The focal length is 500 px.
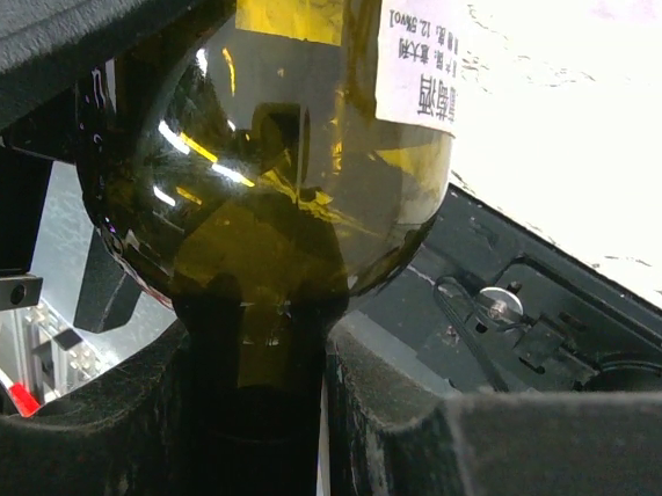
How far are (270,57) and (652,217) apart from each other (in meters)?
0.25

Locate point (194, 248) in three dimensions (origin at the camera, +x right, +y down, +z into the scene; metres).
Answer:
(-0.022, 0.000, 0.079)

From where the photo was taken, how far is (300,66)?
2.70 inches

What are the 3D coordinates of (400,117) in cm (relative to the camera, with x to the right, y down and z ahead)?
(1.1, -2.0, 8.0)

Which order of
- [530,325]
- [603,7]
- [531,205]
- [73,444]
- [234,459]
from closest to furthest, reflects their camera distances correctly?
1. [73,444]
2. [234,459]
3. [603,7]
4. [531,205]
5. [530,325]

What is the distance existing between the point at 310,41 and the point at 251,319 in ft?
0.15

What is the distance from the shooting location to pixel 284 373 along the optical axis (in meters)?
0.09

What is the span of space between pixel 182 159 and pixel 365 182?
0.093 ft

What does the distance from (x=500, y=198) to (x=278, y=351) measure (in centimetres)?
22.8

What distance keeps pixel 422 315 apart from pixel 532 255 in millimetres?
86

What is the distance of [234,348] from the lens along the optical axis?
8.9 cm

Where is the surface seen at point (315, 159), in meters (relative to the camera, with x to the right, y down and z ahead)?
(-0.002, -0.013, 0.074)

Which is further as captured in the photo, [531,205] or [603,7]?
[531,205]

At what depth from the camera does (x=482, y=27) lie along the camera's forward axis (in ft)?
0.84

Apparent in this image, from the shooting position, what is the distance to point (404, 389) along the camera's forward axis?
81 millimetres

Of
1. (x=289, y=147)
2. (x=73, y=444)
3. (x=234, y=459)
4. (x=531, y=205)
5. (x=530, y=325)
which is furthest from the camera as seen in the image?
(x=530, y=325)

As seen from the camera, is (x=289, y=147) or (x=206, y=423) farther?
(x=206, y=423)

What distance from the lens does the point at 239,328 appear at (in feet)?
0.29

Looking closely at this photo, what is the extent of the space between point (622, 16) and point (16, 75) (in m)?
0.25

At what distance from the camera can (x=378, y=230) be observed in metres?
0.08

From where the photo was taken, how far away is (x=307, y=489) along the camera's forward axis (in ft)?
0.32

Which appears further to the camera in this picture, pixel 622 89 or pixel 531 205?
pixel 531 205

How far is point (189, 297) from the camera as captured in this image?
0.279 feet
